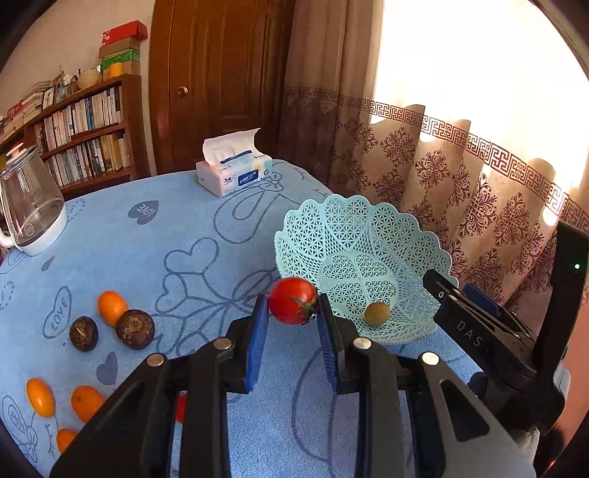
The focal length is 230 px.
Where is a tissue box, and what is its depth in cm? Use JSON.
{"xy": [252, 168], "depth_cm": 40.4}
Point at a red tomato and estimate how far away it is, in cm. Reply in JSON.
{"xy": [293, 296], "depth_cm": 11.3}
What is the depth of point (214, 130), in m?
1.168
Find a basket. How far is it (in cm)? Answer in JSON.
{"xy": [363, 253], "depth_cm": 30.3}
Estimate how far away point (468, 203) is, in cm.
37.7
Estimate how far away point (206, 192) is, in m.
0.394
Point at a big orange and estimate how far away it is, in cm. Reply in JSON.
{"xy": [111, 306], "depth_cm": 16.9}
